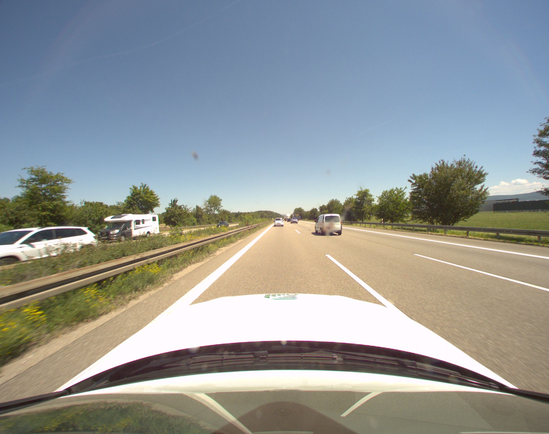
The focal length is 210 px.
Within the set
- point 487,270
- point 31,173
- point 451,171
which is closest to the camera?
point 487,270

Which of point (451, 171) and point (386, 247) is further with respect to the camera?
point (451, 171)

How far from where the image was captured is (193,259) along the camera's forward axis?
7449mm

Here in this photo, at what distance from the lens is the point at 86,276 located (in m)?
3.56

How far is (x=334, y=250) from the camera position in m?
9.38

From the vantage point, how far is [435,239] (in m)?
13.4

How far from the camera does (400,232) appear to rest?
19.9 meters

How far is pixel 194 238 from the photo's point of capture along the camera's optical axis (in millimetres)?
8670

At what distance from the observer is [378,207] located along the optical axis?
35.1m

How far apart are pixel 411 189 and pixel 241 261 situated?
26.8m

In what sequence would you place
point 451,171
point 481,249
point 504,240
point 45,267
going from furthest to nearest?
point 451,171 > point 504,240 > point 481,249 > point 45,267

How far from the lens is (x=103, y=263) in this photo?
4056 mm

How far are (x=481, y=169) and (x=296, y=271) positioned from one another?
79.5 feet

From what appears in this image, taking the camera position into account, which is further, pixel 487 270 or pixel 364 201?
pixel 364 201

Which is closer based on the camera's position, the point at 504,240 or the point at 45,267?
the point at 45,267

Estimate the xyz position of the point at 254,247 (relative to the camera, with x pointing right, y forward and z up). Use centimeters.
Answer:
(-124, 1080, -164)

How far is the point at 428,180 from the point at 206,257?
25.3 meters

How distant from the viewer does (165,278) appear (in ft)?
16.9

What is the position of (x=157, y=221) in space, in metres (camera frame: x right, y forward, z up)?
(-15.43, 26.29, -0.74)

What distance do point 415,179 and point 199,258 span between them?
26.7 meters

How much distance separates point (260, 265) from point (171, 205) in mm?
52841

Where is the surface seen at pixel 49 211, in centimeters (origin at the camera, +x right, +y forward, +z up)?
(-2517, 2261, 50)

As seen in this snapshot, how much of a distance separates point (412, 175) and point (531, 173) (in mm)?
11890
